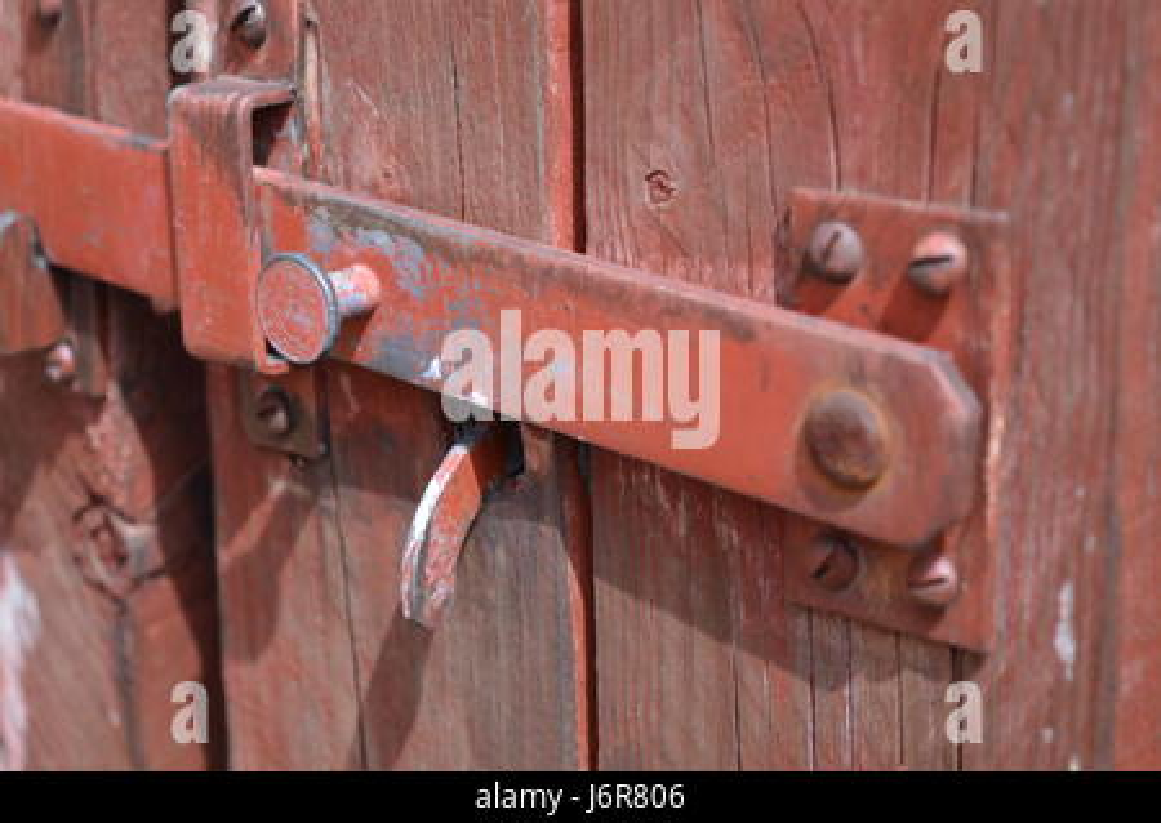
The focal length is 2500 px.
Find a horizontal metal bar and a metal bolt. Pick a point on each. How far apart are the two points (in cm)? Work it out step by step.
Horizontal metal bar: at (633, 303), depth ~ 53.3 cm
Metal bolt: at (310, 305), depth ~ 56.9 cm
Gap in the image plane ~ 7.3 cm
Depth gap = 56.9 - 53.3 = 3.6 cm
Total distance = sqrt(gap in the image plane**2 + depth gap**2) = sqrt(7.3**2 + 3.6**2) = 8.1 cm
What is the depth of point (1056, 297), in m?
0.50
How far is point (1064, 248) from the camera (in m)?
0.50
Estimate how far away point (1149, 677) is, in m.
0.53
